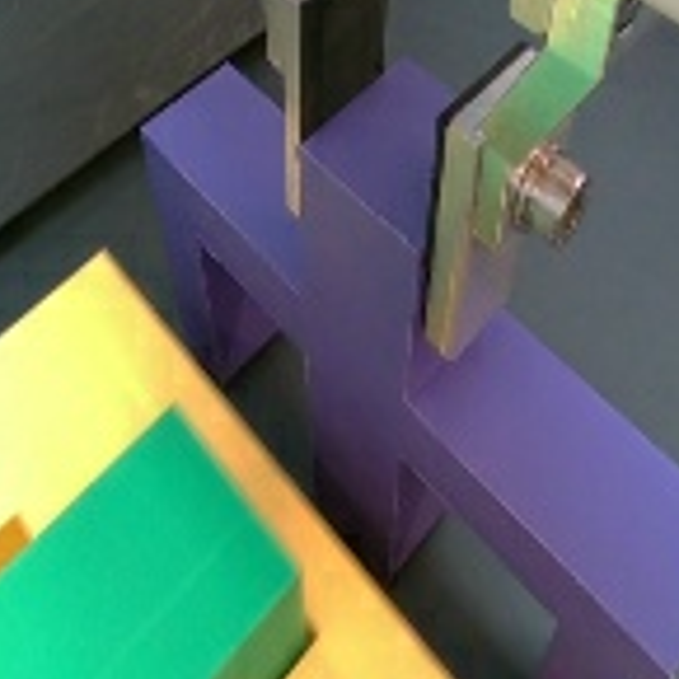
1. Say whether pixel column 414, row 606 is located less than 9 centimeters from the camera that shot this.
No
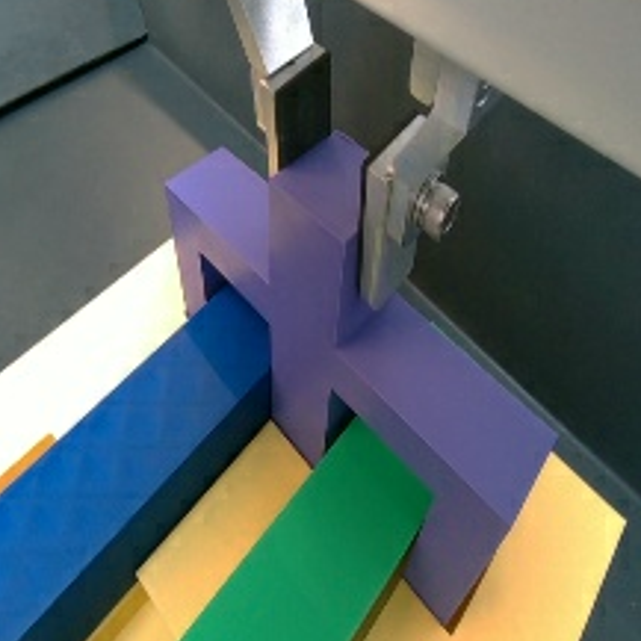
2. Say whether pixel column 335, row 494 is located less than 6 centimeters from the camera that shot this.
No
